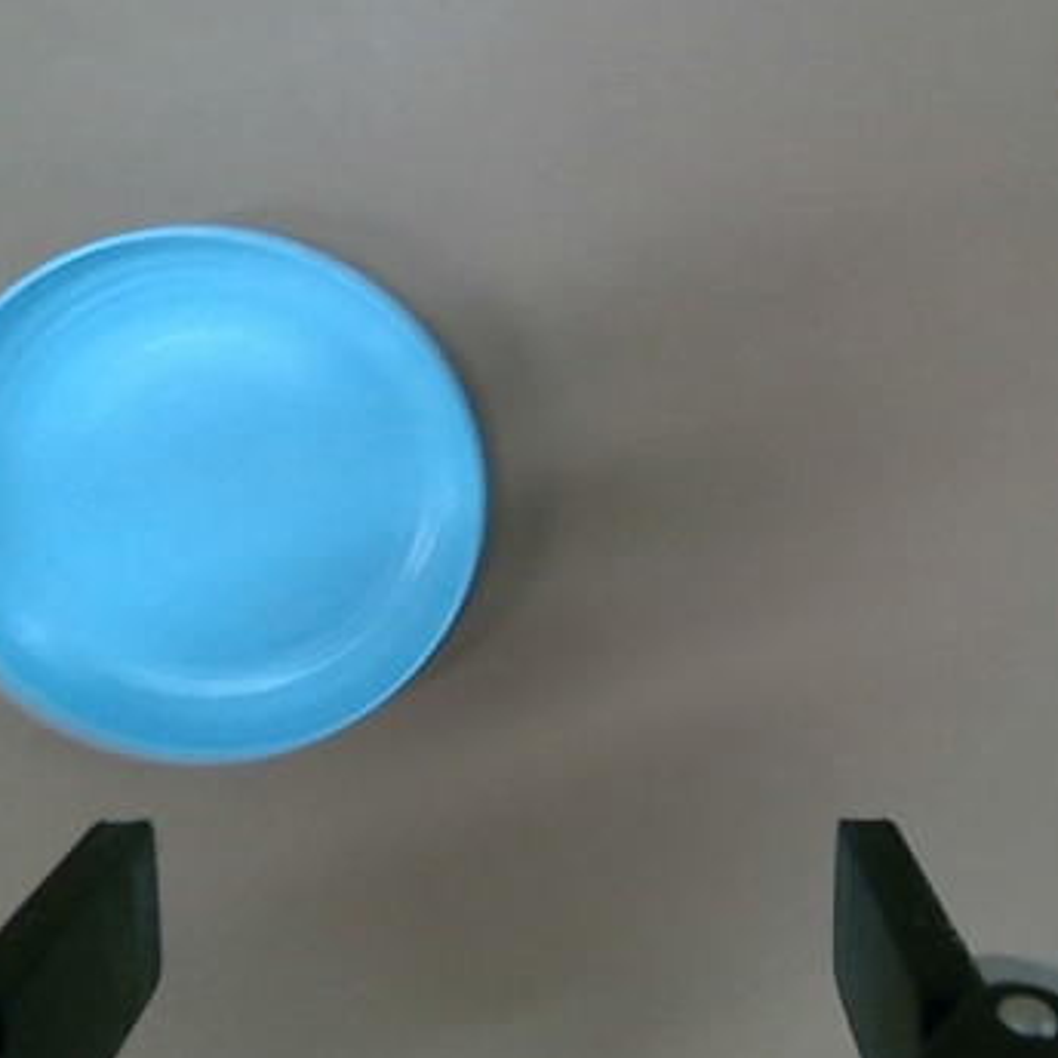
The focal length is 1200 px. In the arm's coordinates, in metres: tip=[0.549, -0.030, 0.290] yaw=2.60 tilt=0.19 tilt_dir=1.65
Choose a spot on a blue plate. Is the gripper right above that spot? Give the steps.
Blue plate: pixel (198, 478)
Spot straight below the gripper: (460, 395)
Gap right in the picture ≈ -0.096 m
Gap up in the picture ≈ -0.030 m
Picture right, in the arm's axes = (cos(yaw), sin(yaw)) = (cos(2.60), sin(2.60)) = (-0.857, 0.516)
Picture up, in the arm's axes = (-sin(yaw), cos(yaw)) = (-0.516, -0.857)
Move = gap right × picture right + gap up × picture up = -0.096 × (-0.857, 0.516) + (-0.030) × (-0.516, -0.857) = (0.098, -0.024) m
New position = tip + move = (0.549, -0.030) + (0.098, -0.024) = (0.647, -0.054) m
Length of the move = √(0.098² + (-0.024)²) = 0.101 m
Lined up (within 0.02 m)? 0.101 ≥ 0.02, so no
